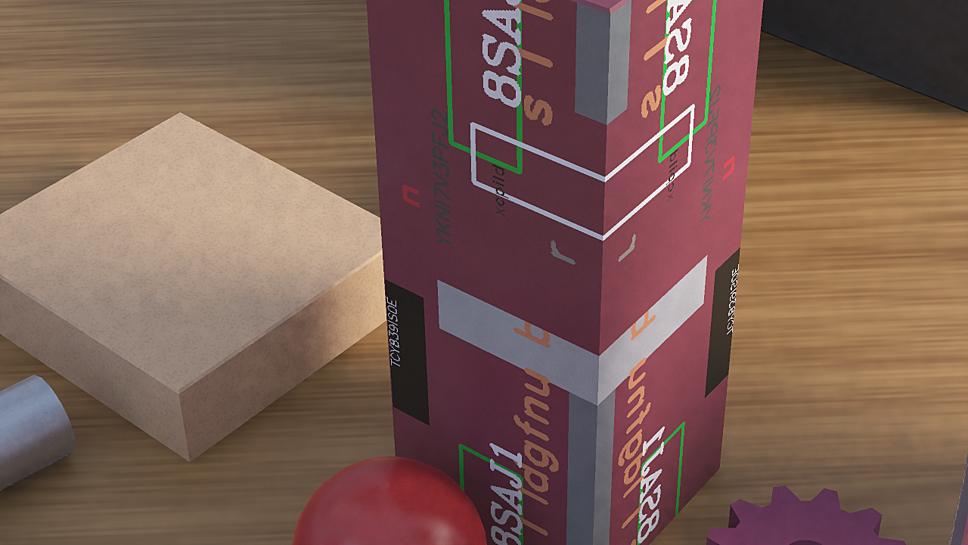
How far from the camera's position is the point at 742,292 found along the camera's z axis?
614 mm

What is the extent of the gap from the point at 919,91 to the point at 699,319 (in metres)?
0.259

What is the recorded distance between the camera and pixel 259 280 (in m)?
0.575

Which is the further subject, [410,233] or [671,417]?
[671,417]

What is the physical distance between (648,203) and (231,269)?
0.189 meters

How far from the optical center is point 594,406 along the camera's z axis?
18.00 inches

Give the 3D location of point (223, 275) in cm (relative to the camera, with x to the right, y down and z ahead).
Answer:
(-8.4, 0.1, 57.7)

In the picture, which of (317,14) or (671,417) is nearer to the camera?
(671,417)

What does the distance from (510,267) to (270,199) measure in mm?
180

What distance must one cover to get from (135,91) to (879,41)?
0.970 ft

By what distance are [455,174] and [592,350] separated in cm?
5.5

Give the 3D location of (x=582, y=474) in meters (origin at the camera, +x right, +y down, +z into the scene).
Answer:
(0.026, 0.054, 0.475)

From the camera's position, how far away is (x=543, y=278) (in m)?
0.444

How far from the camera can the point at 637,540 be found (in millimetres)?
514

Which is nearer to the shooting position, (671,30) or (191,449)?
(671,30)

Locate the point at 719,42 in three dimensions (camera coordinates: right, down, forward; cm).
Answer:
(5.7, -5.6, 43.4)

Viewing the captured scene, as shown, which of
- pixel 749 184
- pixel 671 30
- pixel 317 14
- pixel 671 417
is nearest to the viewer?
pixel 671 30

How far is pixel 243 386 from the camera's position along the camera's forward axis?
1.828 feet

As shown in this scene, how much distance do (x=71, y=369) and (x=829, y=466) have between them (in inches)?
9.52

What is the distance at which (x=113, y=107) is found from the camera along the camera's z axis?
0.710 metres

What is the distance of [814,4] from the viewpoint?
0.712 meters

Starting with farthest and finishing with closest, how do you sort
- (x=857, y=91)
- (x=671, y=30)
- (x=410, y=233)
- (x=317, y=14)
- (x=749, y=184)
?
(x=317, y=14) → (x=857, y=91) → (x=749, y=184) → (x=410, y=233) → (x=671, y=30)

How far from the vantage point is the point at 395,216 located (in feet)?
1.535
